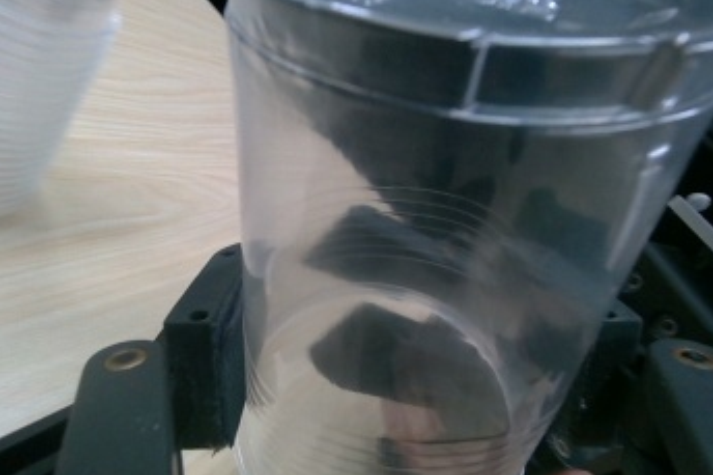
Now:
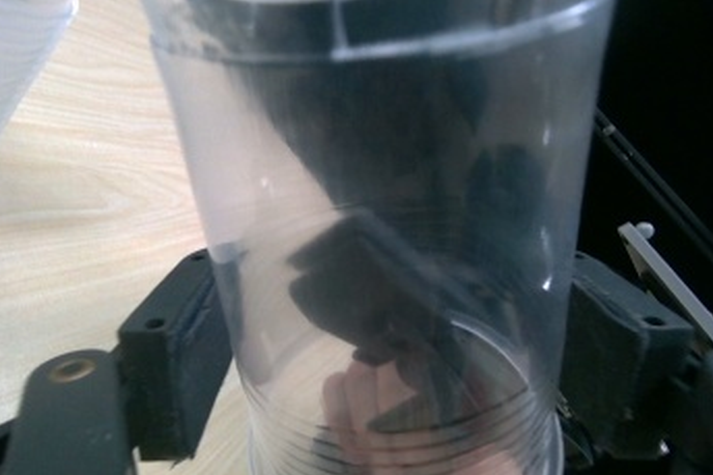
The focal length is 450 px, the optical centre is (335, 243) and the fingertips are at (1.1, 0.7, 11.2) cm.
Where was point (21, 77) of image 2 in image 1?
[70, 96]
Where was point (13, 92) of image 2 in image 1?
[64, 111]
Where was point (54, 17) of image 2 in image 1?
[98, 35]
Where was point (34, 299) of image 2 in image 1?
[97, 305]
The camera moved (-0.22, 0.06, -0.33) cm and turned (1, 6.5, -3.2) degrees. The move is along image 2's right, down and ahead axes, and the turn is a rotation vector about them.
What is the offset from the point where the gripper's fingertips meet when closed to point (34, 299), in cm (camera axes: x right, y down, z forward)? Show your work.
Match in image 1: (97, 305)
Lens distortion: small, but the shift is too small to rely on once the turn is undone
Estimated depth: about 18.4 cm
Right of the camera: about -12.5 cm
Down from the camera: about 2.3 cm
From the fingertips = (right, down, depth) - fingertips = (-12.5, 2.3, 18.4) - (1.1, 0.7, 11.2) = (-13.6, 1.6, 7.2) cm
Would closing now pinch that exact spot? no
